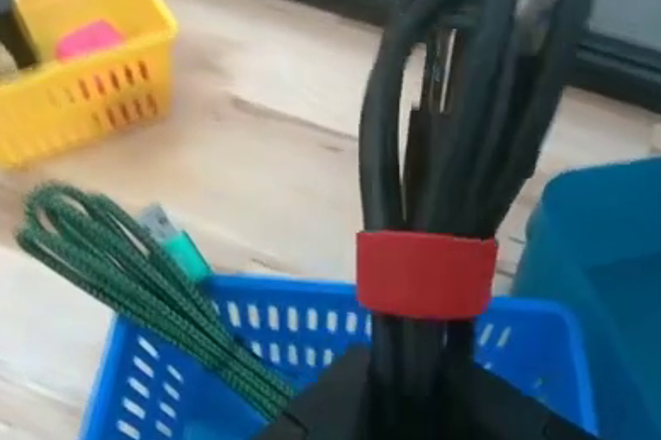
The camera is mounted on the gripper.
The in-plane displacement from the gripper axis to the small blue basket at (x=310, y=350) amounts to 2.5 cm left and 4.8 cm down.
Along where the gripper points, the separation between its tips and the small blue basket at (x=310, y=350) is 9.4 cm.
